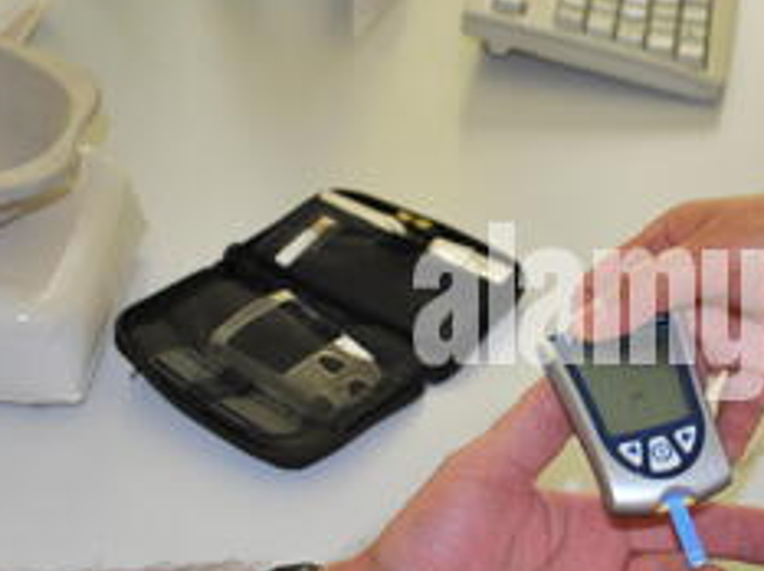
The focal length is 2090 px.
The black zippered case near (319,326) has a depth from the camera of 83.1cm.
